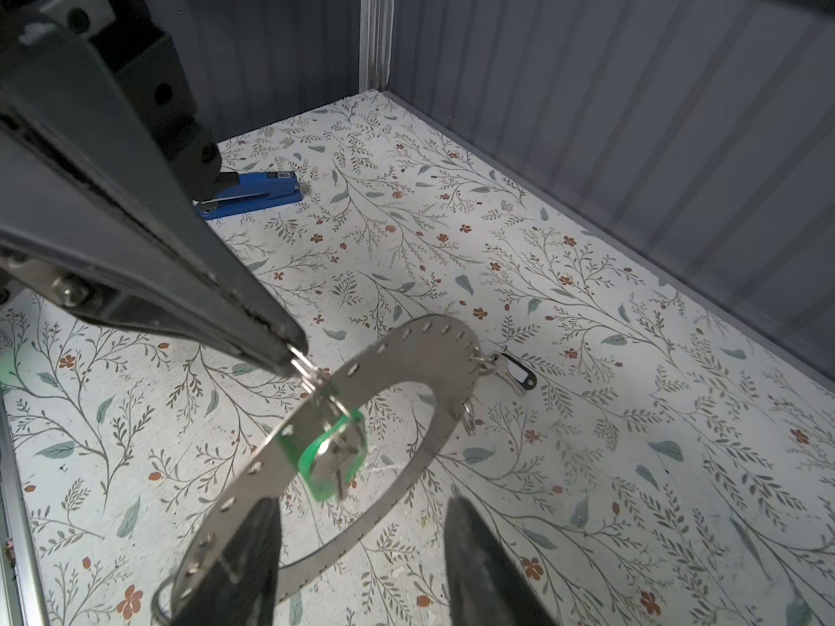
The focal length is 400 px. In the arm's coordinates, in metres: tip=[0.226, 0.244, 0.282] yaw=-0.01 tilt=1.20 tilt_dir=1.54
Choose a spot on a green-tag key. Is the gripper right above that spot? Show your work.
Green-tag key: pixel (328, 450)
Going straight down, the gripper lands at: (344, 624)
Offset right in the image ≈ -0.008 m
Offset up in the image ≈ 0.015 m
Image right, in the arm's axes = (cos(yaw), sin(yaw)) = (cos(-0.01), sin(-0.01)) = (1.000, -0.010)
Image up, in the arm's axes = (-sin(yaw), cos(yaw)) = (0.010, 1.000)
Move = offset right × image right + offset up × image up = -0.008 × (1.000, -0.010) + 0.015 × (0.010, 1.000) = (-0.008, 0.015) m
Target = tip + move = (0.226, 0.244) + (-0.008, 0.015) = (0.218, 0.259) m
Length of the move = √((-0.008)² + 0.015²) = 0.017 m
Lined up (within 0.02 m)? 0.017 < 0.02, so yes
